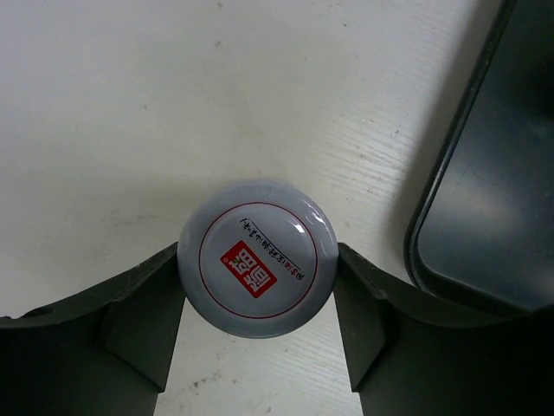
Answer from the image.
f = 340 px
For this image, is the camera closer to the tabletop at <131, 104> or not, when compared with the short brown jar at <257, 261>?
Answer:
No
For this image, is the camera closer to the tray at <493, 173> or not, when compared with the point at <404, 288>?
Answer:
No
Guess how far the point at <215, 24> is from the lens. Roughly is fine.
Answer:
0.22 metres
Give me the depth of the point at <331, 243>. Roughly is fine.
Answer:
0.13 metres
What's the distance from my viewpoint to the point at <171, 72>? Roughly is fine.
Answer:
0.22 metres
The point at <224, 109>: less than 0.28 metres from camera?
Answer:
Yes
